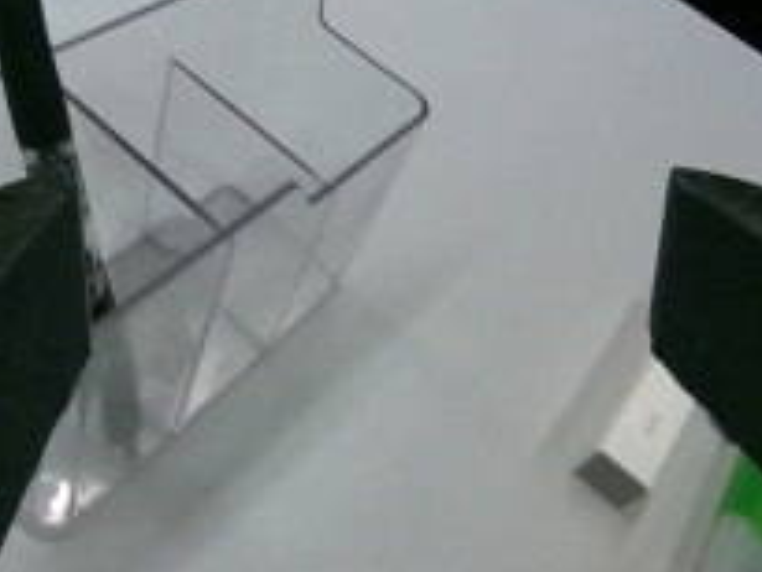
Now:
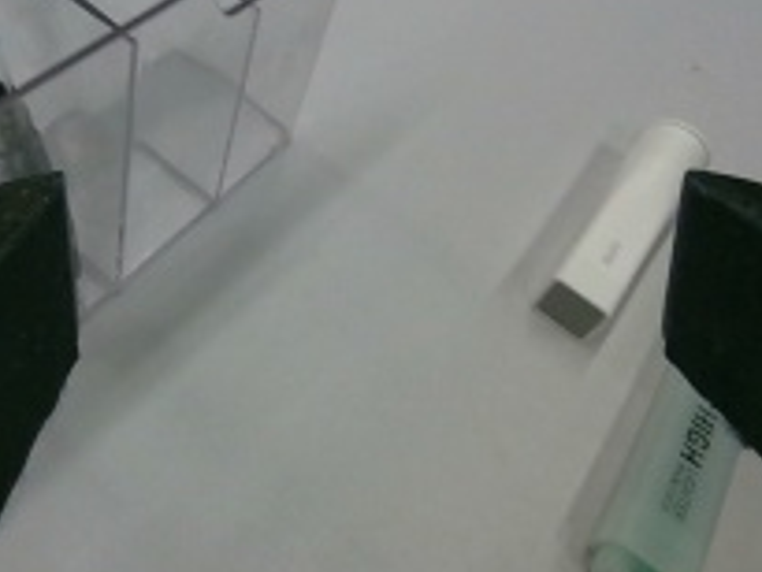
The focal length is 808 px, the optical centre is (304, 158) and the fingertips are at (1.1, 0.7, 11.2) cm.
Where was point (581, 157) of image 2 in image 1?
[616, 316]
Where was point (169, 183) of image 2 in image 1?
[229, 335]
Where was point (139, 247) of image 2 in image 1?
[196, 396]
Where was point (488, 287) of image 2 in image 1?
[528, 448]
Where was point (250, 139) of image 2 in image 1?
[305, 290]
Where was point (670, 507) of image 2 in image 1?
out of view
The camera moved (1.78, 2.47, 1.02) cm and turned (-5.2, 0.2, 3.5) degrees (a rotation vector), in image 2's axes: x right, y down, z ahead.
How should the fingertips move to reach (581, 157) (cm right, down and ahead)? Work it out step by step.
Match in image 1: (616, 316)
Lens distortion: small
With the camera's turn undone = (616, 316) rotated by (5.2, -0.2, -3.5) degrees = (616, 222)
Disparity in y = 222 - 157 = 65 px
Pixels from centre = 222 - 158 = 64 px
Depth = (focal length * move down - pixels from centre * move ahead) / disparity = (808 * 2.47 - 64 * 1.02) / 65 = (1995.76 - 65.28) / 65 = 1930.48 / 65 = 29.7 cm
Right of the camera = (x - centre x) * depth / focal length = (581 - 304) * 29.7 / 808 = 10.2 cm
Down from the camera = (y - centre y) * depth / focal length = (157 - 158) * 29.7 / 808 = 0.0 cm
From the fingertips = (right, down, depth) - fingertips = (10.2, 0.0, 29.7) - (1.1, 0.7, 11.2) = (9.1, -0.7, 18.5) cm
Is that point where the fingertips would close? no
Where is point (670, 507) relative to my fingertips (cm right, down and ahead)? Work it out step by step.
Match in image 1: out of view, so can't triangulate
Estimated depth ~ 20.3 cm
Right of the camera ~ 9.3 cm
Down from the camera ~ 8.9 cm
From the fingertips = (right, down, depth) - fingertips = (9.3, 8.9, 20.3) - (1.1, 0.7, 11.2) = (8.2, 8.2, 9.1) cm
Is that point where the fingertips would close? no
